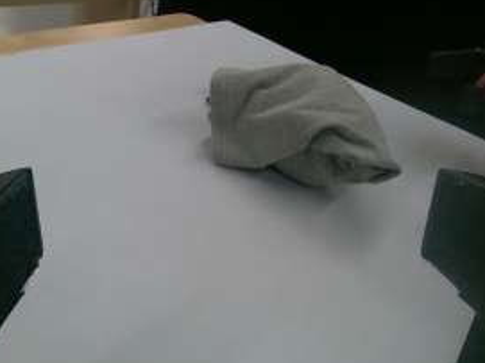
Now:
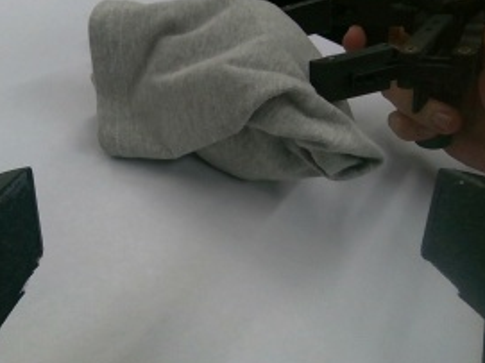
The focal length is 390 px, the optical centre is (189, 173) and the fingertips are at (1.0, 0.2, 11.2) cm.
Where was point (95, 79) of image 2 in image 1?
[211, 117]
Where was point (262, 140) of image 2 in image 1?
[319, 155]
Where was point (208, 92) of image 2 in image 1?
[284, 125]
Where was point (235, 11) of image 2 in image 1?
[302, 74]
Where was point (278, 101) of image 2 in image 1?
[327, 131]
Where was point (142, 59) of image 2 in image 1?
[242, 104]
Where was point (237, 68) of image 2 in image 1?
[303, 111]
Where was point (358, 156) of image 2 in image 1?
[381, 167]
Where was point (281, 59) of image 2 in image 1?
[333, 104]
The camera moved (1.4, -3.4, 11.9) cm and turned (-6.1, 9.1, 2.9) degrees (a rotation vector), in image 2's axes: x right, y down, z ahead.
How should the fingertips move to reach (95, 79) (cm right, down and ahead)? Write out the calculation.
Same point in image 1: (211, 117)
Lens distortion: small
With the camera's turn undone = (211, 117) rotated by (6.1, -9.1, -2.9) degrees = (145, 74)
Disparity in x = 145 - 95 = 50 px
Pixels from centre = 145 - 189 = -44 px
Depth = (focal length * move right - pixels from centre * move ahead) / disparity = (390 * 1.4 - (-44) * 11.9) / 50 = (546 - (-523.6)) / 50 = 1069.6 / 50 = 21.4 cm
Right of the camera = (x - centre x) * depth / focal length = (95 - 189) * 21.4 / 390 = -5.2 cm
Down from the camera = (y - centre y) * depth / focal length = (79 - 173) * 21.4 / 390 = -5.2 cm
From the fingertips = (right, down, depth) - fingertips = (-5.2, -5.2, 21.4) - (1.0, 0.2, 11.2) = (-6.2, -5.4, 10.2) cm
Between the fingers? no
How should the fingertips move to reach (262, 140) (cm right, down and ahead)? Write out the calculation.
Same point in image 1: (319, 155)
Lens distortion: small
With the camera's turn undone = (319, 155) rotated by (6.1, -9.1, -2.9) degrees = (252, 110)
Disparity in y = 110 - 140 = -30 px
Pixels from centre = 110 - 173 = -63 px
Depth = (focal length * move down - pixels from centre * move ahead) / disparity = (390 * (-3.4) - (-63) * 11.9) / (-30) = (-1326 - (-749.7)) / (-30) = -576.3 / (-30) = 19.2 cm
Right of the camera = (x - centre x) * depth / focal length = (262 - 189) * 19.2 / 390 = 3.6 cm
Down from the camera = (y - centre y) * depth / focal length = (140 - 173) * 19.2 / 390 = -1.6 cm
From the fingertips = (right, down, depth) - fingertips = (3.6, -1.6, 19.2) - (1.0, 0.2, 11.2) = (2.6, -1.8, 8.0) cm
Between the fingers? no
